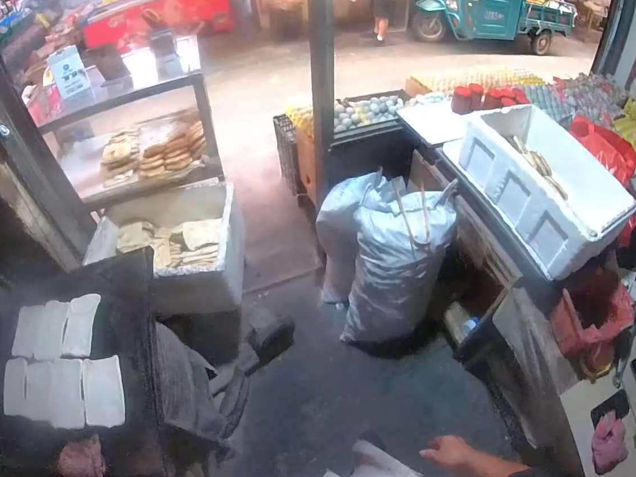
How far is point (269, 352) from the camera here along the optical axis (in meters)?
1.351

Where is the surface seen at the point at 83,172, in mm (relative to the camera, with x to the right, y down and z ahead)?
(-929, -264, 1135)

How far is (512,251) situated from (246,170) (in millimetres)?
1633

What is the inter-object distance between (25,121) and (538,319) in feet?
5.329

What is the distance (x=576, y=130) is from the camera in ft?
2.864

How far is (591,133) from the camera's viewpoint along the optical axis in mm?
840

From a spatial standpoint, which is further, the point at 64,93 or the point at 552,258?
the point at 64,93

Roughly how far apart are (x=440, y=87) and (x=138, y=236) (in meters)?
1.730

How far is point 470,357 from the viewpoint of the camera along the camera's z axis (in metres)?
1.284

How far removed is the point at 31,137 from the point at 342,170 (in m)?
1.105

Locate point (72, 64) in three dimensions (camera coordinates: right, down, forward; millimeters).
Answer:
(-823, -598, 851)

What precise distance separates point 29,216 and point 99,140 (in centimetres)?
61.3

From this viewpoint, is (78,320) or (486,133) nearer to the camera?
(78,320)

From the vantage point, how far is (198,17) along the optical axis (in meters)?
2.949

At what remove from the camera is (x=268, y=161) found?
2198 millimetres

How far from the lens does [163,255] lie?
1.225 meters

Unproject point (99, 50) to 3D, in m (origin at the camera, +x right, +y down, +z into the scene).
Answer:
(-0.729, -0.642, 0.873)

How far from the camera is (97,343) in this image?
0.700m

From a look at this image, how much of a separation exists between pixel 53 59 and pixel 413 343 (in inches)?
70.21

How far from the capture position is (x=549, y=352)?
769 mm

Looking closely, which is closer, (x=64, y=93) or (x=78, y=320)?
(x=78, y=320)
